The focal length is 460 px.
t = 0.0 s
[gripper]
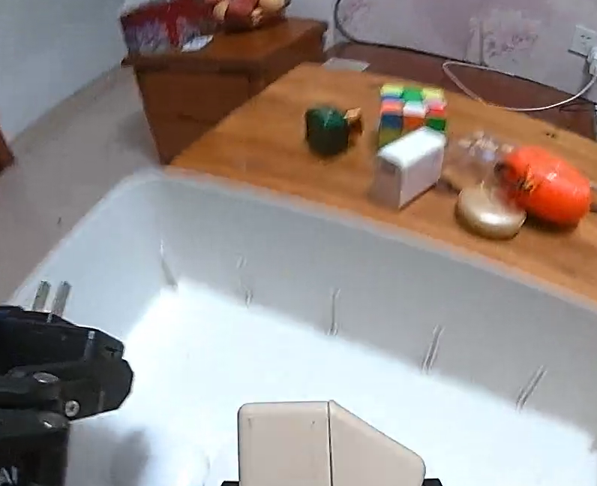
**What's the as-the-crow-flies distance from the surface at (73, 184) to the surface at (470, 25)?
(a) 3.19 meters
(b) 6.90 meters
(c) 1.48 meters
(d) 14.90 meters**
c

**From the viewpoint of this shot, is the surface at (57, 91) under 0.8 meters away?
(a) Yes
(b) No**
b

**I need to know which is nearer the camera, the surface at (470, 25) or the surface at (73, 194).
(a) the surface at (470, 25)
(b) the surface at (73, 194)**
a

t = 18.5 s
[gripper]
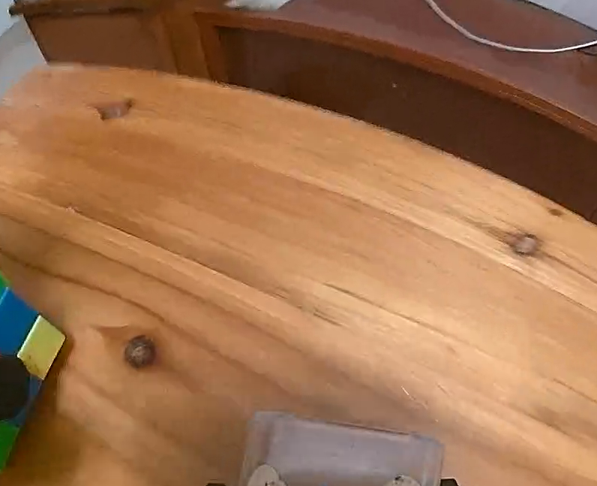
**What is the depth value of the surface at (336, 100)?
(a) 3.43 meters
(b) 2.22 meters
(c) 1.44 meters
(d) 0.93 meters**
d

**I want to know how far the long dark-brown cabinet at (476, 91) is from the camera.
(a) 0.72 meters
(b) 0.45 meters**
a

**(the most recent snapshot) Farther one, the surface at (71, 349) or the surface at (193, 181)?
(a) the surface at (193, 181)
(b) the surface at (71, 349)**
a

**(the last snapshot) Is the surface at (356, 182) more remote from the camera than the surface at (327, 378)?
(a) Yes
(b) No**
a

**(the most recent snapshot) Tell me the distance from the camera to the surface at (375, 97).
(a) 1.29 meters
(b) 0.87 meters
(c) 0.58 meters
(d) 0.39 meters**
b

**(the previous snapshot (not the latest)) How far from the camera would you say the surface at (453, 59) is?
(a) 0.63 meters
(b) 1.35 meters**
b

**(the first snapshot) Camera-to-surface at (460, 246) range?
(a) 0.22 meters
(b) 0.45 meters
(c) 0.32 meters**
c

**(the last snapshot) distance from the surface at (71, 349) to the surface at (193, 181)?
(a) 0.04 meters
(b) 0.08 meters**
b

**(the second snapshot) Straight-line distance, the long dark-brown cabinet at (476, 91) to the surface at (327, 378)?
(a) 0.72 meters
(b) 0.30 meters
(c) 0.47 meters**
a

